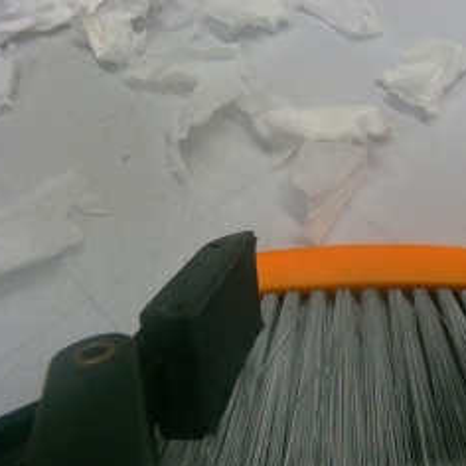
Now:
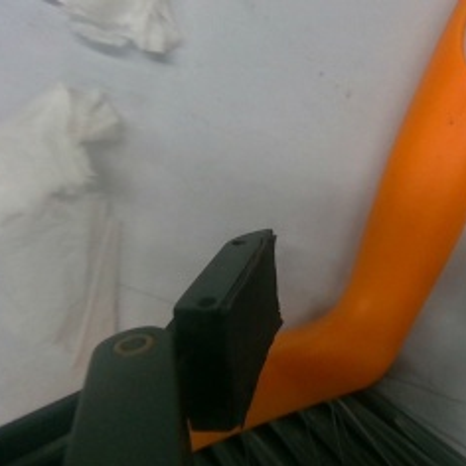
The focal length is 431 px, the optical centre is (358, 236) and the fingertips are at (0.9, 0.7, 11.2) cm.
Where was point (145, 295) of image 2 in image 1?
[358, 216]
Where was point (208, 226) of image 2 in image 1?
[418, 198]
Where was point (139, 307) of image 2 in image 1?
[350, 221]
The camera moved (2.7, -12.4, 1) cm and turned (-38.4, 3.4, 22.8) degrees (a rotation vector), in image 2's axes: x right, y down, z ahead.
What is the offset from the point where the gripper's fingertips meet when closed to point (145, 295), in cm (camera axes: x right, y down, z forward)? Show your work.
Same point in image 1: (358, 216)
Lens distortion: small
Without the rotation = (358, 216) rotated by (38.4, -3.4, -22.8) degrees = (246, -121)
Disparity in y = -121 - 295 = -416 px
Pixels from centre = -121 - 236 = -357 px
Depth = (focal length × move down - pixels from centre × move ahead) / disparity = (431 × (-12.4) - (-357) × 1) / (-416) = (-5344.4 - (-357)) / (-416) = -4987.4 / (-416) = 12.0 cm
Right of the camera = (x - centre x) × depth / focal length = (145 - 358) × 12.0 / 431 = -5.9 cm
Down from the camera = (y - centre y) × depth / focal length = (295 - 236) × 12.0 / 431 = 1.6 cm
From the fingertips = (right, down, depth) - fingertips = (-5.9, 1.6, 12.0) - (0.9, 0.7, 11.2) = (-6.8, 0.9, 0.8) cm
Between the fingers? no
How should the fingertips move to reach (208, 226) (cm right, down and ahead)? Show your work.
Same point in image 1: (418, 198)
Lens distortion: small
Without the rotation = (418, 198) rotated by (38.4, -3.4, -22.8) degrees = (309, -188)
Disparity in y = -188 - 226 = -414 px
Pixels from centre = -188 - 236 = -424 px
Depth = (focal length × move down - pixels from centre × move ahead) / disparity = (431 × (-12.4) - (-424) × 1) / (-414) = (-5344.4 - (-424)) / (-414) = -4920.4 / (-414) = 11.9 cm
Right of the camera = (x - centre x) × depth / focal length = (208 - 358) × 11.9 / 431 = -4.1 cm
Down from the camera = (y - centre y) × depth / focal length = (226 - 236) × 11.9 / 431 = -0.3 cm
From the fingertips = (right, down, depth) - fingertips = (-4.1, -0.3, 11.9) - (0.9, 0.7, 11.2) = (-5.0, -1.0, 0.7) cm
Between the fingers? no
